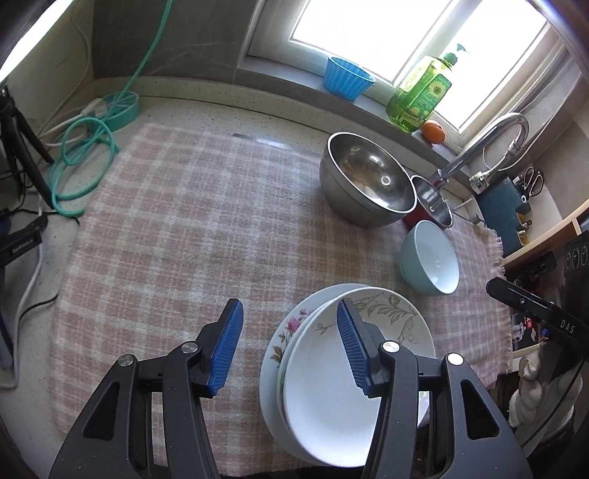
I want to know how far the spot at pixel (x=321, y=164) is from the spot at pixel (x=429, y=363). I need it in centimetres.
About 25.2 cm apart.
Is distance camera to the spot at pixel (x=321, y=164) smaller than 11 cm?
no
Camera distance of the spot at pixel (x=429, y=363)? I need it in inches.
Roughly 2.6 in.
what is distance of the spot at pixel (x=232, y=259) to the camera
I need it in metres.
Roughly 0.229 m from the viewpoint.
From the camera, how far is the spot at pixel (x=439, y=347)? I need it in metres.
About 0.275 m.
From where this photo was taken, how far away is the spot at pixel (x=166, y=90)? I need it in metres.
0.337 m or so.
